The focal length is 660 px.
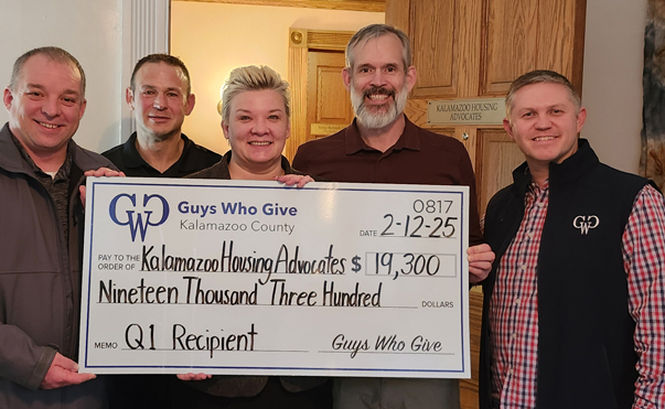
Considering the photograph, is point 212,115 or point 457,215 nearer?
point 457,215

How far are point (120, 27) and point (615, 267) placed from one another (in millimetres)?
1992

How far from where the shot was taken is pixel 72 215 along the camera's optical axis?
162 cm

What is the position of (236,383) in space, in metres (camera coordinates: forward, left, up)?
(1.57, 0.23, -0.43)

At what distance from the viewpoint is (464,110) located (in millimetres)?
2630

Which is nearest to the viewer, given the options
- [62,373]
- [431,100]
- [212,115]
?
[62,373]

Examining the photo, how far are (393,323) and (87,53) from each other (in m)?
1.71

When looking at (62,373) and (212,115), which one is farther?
(212,115)

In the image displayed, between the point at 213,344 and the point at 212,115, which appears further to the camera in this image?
the point at 212,115

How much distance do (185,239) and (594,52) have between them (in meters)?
2.18

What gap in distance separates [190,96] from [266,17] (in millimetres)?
3397

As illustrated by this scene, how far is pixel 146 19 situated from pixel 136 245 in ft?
4.41

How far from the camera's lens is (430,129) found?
9.07ft

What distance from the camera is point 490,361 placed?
179 cm

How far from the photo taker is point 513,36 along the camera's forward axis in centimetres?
254

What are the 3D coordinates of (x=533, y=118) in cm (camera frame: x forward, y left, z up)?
(171, -49, 21)

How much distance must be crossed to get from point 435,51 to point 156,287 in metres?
1.63

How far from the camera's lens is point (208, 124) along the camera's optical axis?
5.37 m

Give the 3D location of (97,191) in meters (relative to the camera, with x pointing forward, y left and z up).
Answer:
(1.58, 0.58, 0.03)

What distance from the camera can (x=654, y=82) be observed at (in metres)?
2.90

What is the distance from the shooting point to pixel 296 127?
5453mm

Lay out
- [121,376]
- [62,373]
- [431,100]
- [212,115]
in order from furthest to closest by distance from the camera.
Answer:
[212,115]
[431,100]
[121,376]
[62,373]

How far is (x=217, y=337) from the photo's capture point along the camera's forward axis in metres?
1.59
